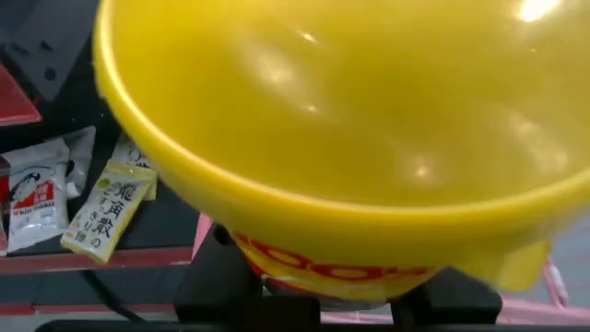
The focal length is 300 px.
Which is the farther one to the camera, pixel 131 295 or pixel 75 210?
pixel 131 295

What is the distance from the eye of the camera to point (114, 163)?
652 millimetres

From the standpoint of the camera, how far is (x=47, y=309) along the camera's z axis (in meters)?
0.989

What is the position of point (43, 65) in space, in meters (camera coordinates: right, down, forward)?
(-0.159, -0.066, 0.195)

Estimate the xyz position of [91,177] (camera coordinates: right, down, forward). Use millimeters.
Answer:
(-438, 20, 667)

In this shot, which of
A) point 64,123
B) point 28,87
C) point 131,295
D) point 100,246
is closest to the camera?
point 28,87

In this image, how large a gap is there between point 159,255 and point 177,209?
0.088 m

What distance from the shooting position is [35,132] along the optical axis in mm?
741

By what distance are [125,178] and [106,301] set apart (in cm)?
55.0

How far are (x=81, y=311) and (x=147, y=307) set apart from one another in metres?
0.249

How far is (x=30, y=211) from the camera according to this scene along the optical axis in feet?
2.022

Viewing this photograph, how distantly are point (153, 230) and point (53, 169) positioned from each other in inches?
10.84

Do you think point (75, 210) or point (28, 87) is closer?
point (28, 87)

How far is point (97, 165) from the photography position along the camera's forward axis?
0.683 m

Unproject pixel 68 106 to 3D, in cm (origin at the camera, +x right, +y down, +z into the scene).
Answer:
(-48.3, -13.4, 65.8)

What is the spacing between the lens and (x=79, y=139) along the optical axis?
2.277ft

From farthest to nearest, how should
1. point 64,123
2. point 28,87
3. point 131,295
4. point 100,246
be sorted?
point 131,295
point 64,123
point 100,246
point 28,87

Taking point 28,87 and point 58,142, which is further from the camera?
point 58,142

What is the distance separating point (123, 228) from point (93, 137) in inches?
10.82

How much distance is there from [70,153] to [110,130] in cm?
9.8

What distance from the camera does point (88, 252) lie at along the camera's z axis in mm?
556

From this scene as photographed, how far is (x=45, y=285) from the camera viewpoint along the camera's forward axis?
998mm

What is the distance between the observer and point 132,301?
91.7 cm
